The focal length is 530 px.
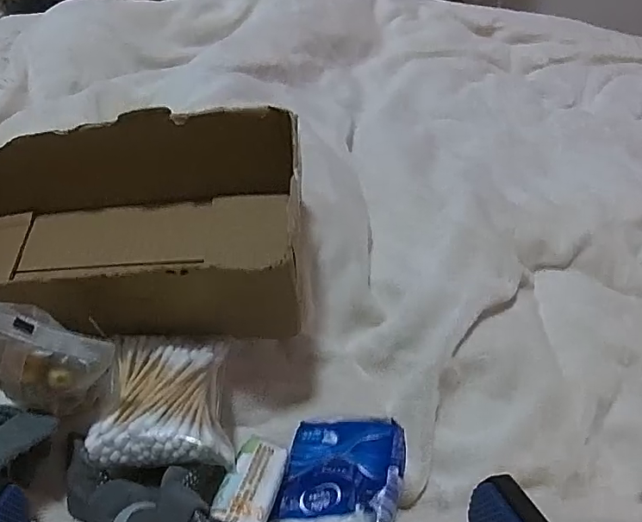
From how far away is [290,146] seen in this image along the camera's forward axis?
323 millimetres

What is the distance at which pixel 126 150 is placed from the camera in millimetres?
328

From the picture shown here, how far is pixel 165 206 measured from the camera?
35.4 centimetres

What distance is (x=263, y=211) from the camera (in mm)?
344

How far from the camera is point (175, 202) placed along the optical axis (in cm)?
35.6

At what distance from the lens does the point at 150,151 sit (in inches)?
12.98
